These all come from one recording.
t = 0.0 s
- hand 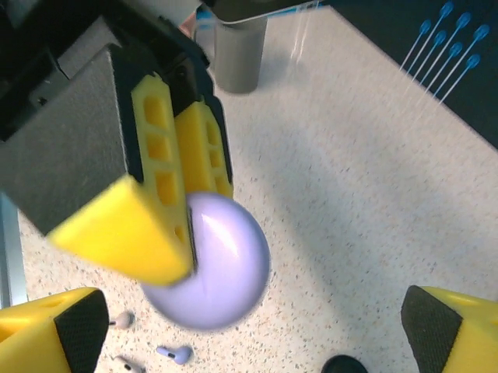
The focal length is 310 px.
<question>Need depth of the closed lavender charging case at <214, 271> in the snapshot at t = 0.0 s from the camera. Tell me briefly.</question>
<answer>Estimated at 0.096 metres.</answer>
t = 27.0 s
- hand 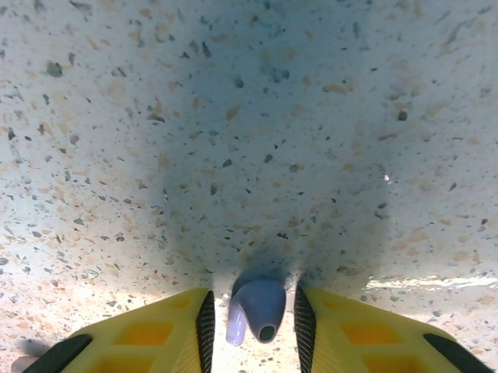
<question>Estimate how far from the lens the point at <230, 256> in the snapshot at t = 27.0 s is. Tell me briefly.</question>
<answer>0.087 metres, roughly.</answer>
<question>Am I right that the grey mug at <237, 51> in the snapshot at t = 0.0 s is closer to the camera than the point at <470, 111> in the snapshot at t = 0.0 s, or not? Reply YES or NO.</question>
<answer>YES.</answer>
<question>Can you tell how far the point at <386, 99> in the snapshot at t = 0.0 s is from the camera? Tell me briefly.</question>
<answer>Approximately 0.558 metres.</answer>
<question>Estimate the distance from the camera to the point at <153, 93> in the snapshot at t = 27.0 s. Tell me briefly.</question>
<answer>The depth is 0.067 metres.</answer>
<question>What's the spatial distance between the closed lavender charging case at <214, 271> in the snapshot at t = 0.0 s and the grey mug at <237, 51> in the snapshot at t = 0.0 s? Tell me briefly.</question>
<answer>Approximately 0.429 metres.</answer>
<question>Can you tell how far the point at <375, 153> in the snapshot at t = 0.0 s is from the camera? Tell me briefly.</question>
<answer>About 0.479 metres.</answer>
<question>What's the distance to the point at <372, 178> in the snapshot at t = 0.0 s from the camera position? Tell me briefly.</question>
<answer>0.450 metres.</answer>
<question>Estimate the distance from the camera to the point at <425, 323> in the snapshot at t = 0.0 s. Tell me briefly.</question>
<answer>Roughly 0.082 metres.</answer>
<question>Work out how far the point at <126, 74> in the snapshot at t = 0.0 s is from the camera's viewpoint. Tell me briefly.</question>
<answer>Around 0.080 metres.</answer>
